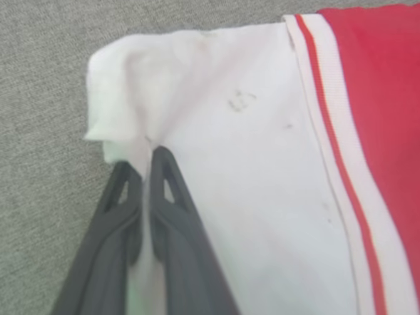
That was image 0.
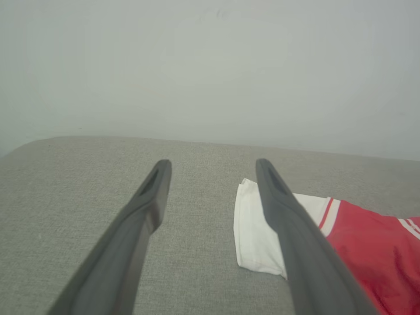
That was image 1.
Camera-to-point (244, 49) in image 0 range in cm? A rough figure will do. 15
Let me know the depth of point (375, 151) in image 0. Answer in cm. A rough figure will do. 15
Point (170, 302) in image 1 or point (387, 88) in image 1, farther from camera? point (387, 88) in image 1
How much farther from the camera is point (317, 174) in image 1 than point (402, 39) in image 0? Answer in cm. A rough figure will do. 20
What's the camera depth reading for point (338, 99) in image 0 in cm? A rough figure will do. 16
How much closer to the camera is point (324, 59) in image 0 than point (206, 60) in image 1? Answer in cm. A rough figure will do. 36
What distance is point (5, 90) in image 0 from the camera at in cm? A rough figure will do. 14
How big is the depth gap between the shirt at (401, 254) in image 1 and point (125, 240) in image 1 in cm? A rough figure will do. 11
